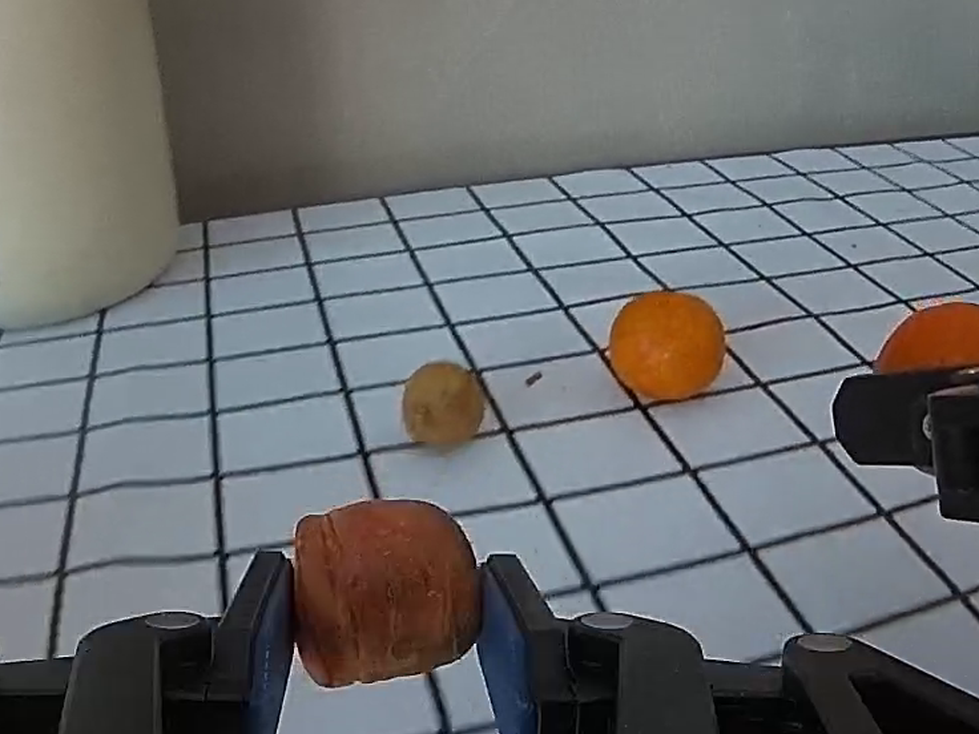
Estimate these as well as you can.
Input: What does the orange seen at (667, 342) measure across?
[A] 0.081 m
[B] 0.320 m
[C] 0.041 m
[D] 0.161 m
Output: C
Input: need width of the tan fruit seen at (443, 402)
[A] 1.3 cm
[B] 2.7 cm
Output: B
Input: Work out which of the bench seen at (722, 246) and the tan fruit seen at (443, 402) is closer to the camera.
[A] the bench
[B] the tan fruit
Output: B
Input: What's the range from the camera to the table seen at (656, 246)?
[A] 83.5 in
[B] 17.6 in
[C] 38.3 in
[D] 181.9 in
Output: B
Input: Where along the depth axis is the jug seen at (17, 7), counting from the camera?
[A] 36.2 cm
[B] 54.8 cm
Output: A
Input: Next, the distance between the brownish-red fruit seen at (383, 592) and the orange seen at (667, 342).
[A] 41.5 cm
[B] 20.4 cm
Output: B
